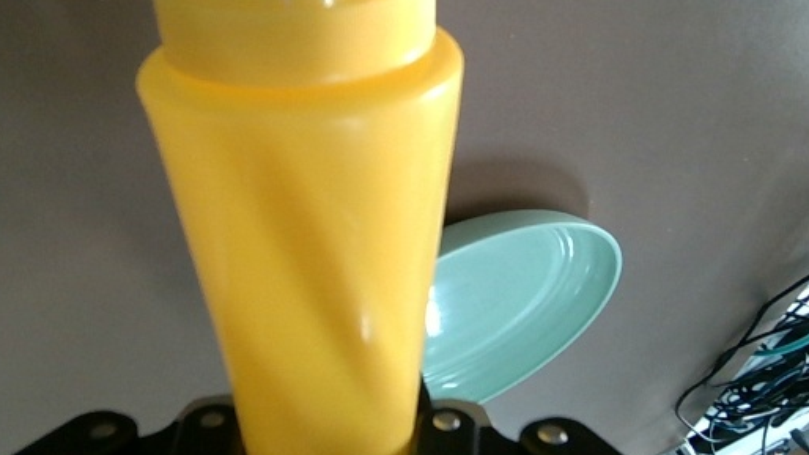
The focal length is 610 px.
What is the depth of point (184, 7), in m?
0.067
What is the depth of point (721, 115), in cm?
33.5
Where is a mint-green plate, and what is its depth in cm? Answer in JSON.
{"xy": [523, 276], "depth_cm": 35.8}
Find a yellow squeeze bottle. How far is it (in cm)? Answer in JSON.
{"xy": [299, 82], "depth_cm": 6.7}
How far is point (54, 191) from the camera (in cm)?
20.1
